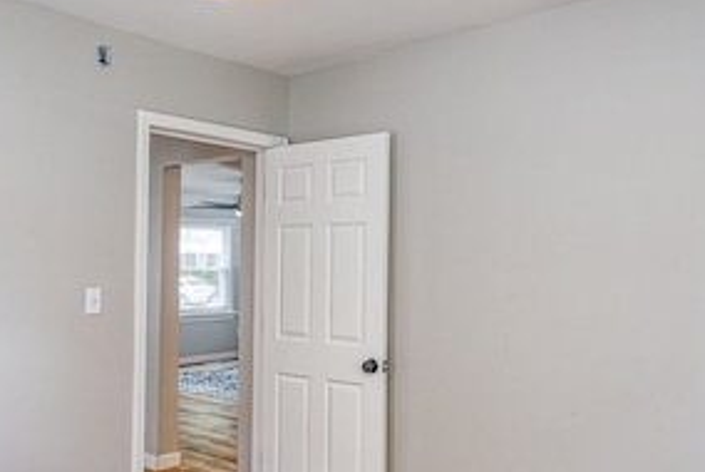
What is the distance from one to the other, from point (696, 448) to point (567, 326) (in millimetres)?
650

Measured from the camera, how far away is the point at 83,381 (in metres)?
3.11

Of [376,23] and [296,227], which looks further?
[296,227]

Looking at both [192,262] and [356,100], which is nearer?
[356,100]

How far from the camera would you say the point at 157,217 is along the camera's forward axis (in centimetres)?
477

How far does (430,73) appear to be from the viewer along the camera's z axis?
3.49m

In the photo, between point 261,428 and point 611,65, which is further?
point 261,428

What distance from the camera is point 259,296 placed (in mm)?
4056

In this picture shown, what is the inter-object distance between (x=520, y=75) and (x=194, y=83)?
1609 mm

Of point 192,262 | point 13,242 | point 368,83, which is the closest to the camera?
point 13,242

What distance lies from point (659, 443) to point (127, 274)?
7.81 ft

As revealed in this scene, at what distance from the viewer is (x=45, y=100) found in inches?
120

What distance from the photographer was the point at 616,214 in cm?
287

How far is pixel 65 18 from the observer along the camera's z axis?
313 centimetres

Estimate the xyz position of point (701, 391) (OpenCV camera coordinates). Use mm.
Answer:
(1278, 575, 2619)

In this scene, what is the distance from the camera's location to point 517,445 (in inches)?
121

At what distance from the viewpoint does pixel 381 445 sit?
11.3 feet

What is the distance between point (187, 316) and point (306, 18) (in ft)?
23.1

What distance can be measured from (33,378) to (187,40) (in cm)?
173

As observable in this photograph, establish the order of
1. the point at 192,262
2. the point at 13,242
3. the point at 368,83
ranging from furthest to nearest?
the point at 192,262 → the point at 368,83 → the point at 13,242

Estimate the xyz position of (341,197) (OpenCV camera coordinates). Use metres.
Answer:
(-0.06, -0.19, 3.66)

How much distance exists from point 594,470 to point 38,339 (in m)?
2.37

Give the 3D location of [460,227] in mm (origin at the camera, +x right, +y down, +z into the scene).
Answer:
(500, -34, 3332)
